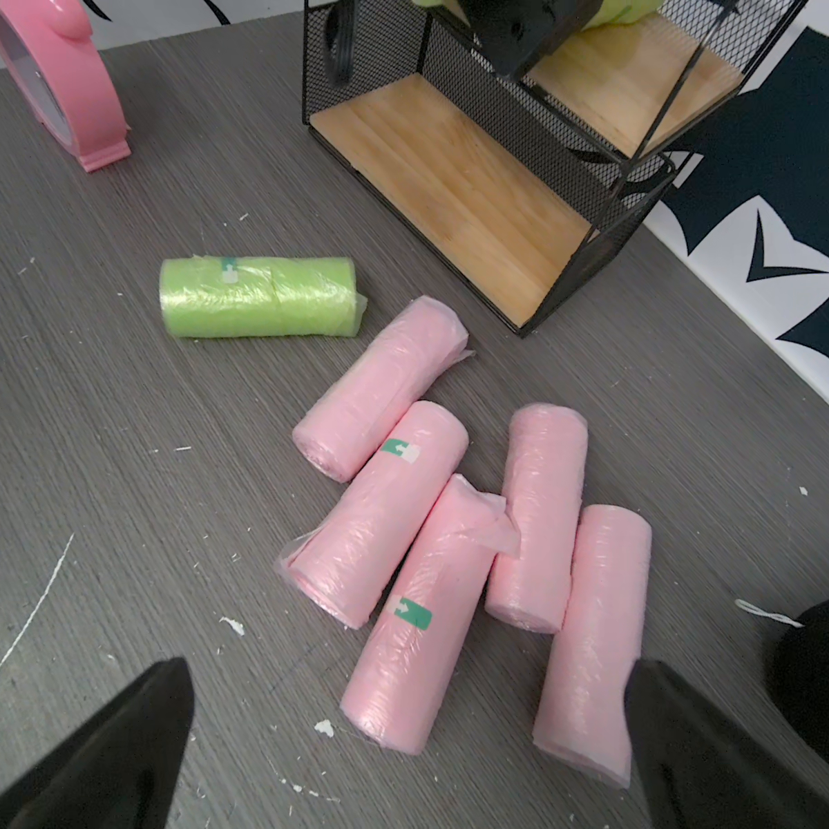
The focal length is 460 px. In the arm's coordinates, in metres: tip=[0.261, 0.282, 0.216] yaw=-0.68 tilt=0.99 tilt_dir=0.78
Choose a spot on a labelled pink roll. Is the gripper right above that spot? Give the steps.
Labelled pink roll: at (407, 660)
Going straight down, the gripper lands at: (363, 694)
Offset right in the image ≈ 0.021 m
Offset up in the image ≈ 0.015 m
Image right, in the arm's axes = (cos(yaw), sin(yaw)) = (cos(-0.68), sin(-0.68)) = (0.778, -0.629)
Image up, in the arm's axes = (-sin(yaw), cos(yaw)) = (0.629, 0.778)
Move = offset right * image right + offset up * image up = 0.021 * (0.778, -0.629) + 0.015 * (0.629, 0.778) = (0.026, -0.002) m
Goal = tip + move = (0.261, 0.282) + (0.026, -0.002) = (0.287, 0.280) m
Distance to move = sqrt(0.026^2 + (-0.002)^2) = 0.026 m
Lined up (within 0.02 m)? 0.026 >= 0.02, so no
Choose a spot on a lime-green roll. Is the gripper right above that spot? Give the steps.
Lime-green roll: at (223, 295)
Going straight down, the gripper lands at: (363, 694)
Offset right in the image ≈ -0.111 m
Offset up in the image ≈ 0.220 m
Image right, in the arm's axes = (cos(yaw), sin(yaw)) = (cos(-0.68), sin(-0.68)) = (0.778, -0.629)
Image up, in the arm's axes = (-sin(yaw), cos(yaw)) = (0.629, 0.778)
Move = offset right * image right + offset up * image up = -0.111 * (0.778, -0.629) + 0.220 * (0.629, 0.778) = (0.052, 0.241) m
Goal = tip + move = (0.261, 0.282) + (0.052, 0.241) = (0.313, 0.523) m
Distance to move = sqrt(0.052^2 + 0.241^2) = 0.247 m
Lined up (within 0.02 m)? 0.247 >= 0.02, so no
